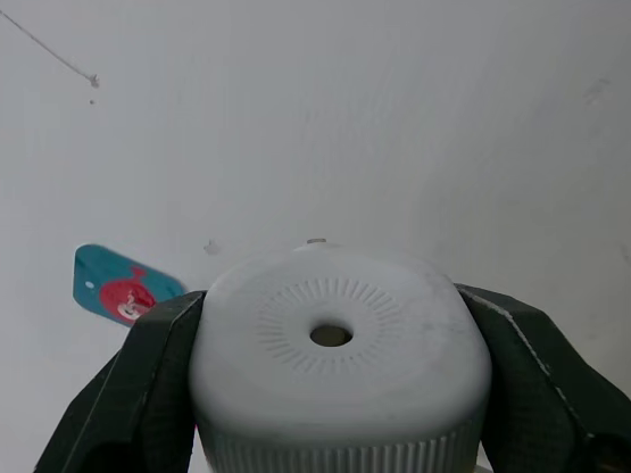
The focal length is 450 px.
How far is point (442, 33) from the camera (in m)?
0.191
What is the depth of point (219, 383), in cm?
7.3
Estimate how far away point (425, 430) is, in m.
0.066
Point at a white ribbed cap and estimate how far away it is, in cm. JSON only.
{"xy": [366, 421], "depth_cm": 6.6}
